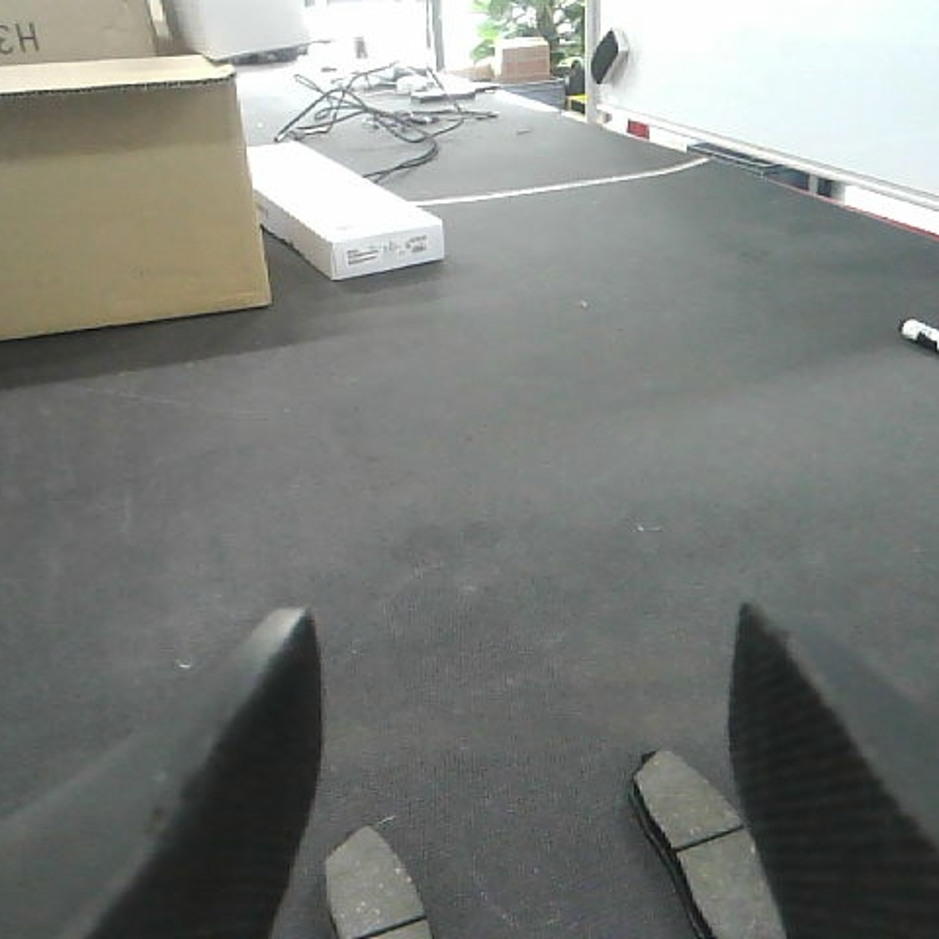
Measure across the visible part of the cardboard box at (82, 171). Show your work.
True size ~ 24.9 cm
Edges: (73, 63), (97, 326)
Apparent size = sqrt((97 - 73)**2 + (326 - 63)**2) = 264 px
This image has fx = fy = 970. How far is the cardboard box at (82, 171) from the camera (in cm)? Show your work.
Depth = focal length * true size / apparent size = 970 * 24.9 / 264 = 91.5 cm
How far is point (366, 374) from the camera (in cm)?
84.6
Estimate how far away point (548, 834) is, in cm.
41.2
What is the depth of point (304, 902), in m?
0.39
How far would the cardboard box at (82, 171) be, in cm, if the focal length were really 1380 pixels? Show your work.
Depth = focal length * true size / apparent size = 1380 * 24.9 / 264 = 130.2 cm
